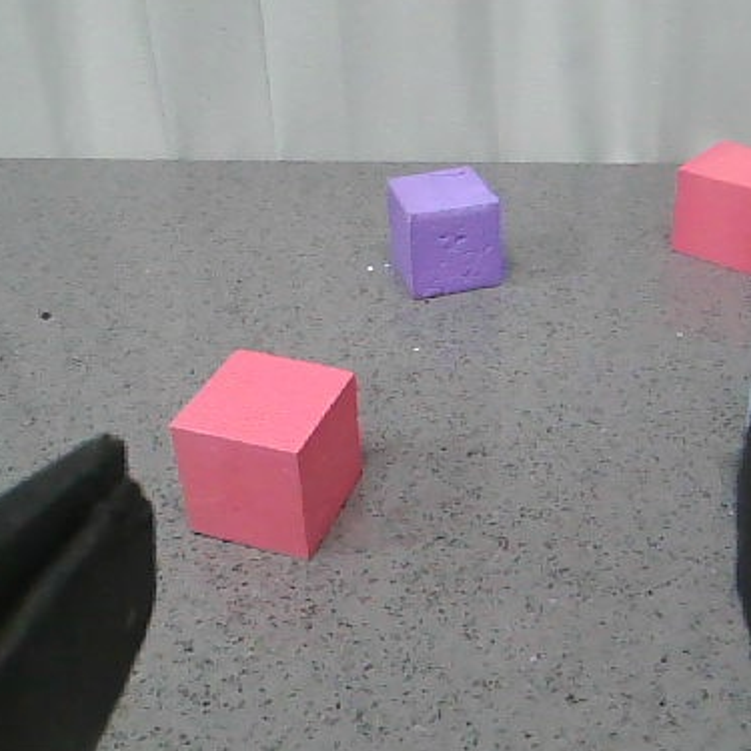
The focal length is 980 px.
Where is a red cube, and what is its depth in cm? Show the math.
Pixel: (269, 431)
Opposite edges: (244, 544), (286, 358)
Apparent size = sqrt((286 - 244)^2 + (544 - 358)^2) = 191 px
True size: about 8.3 cm
Depth = focal length * true size / apparent size = 980 * 8.3 / 191 = 42.6 cm
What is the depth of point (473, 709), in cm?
36.2
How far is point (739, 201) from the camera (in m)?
0.62
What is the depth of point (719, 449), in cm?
48.5
